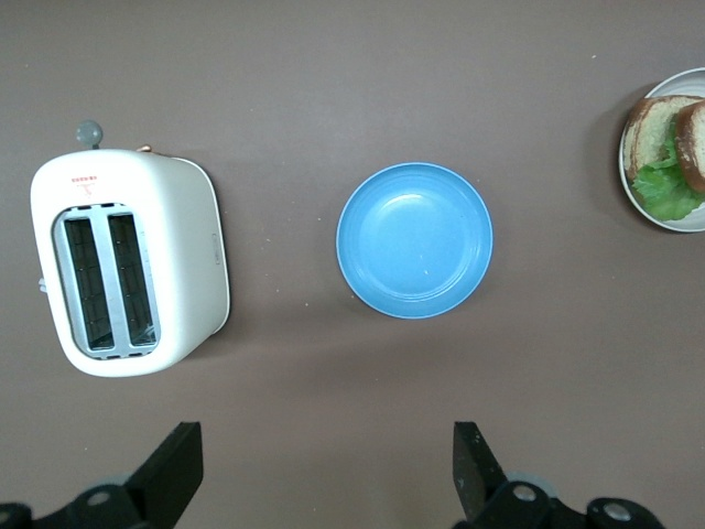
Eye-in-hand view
Query: If the lettuce leaf were packed so it is in the same image column as the toaster, would that mean pushing it left?
Result: yes
Query: If you sort the toaster and the lettuce leaf by x ascending, which is at index 0, the toaster or the lettuce leaf?
Result: the toaster
